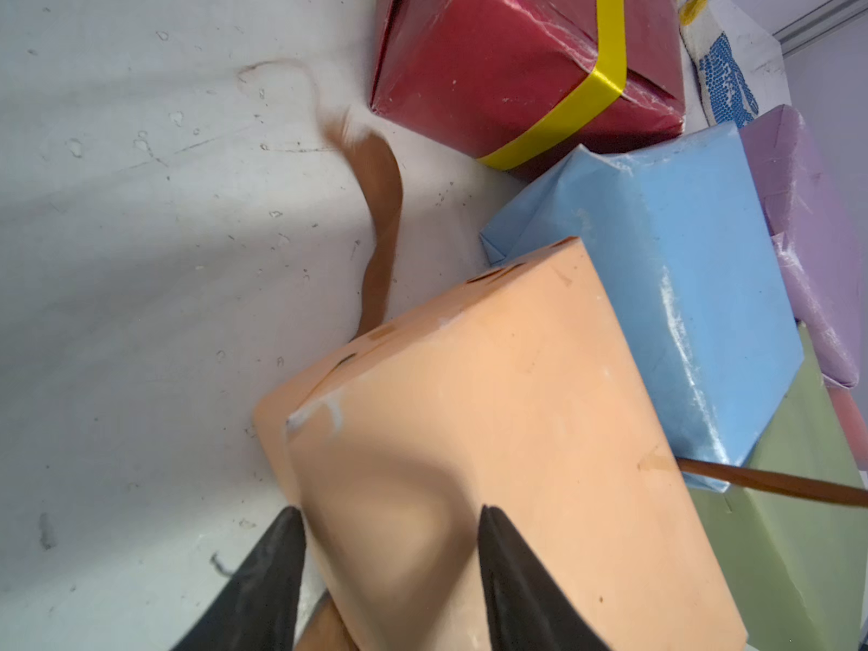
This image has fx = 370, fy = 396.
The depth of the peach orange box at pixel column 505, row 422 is 10.4 cm.
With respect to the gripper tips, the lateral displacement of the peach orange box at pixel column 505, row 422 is 3.0 cm to the right.
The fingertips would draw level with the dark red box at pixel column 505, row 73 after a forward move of 10.7 cm.
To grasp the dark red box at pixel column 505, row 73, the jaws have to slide right.
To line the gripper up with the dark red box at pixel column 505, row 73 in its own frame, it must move 10.4 cm up.
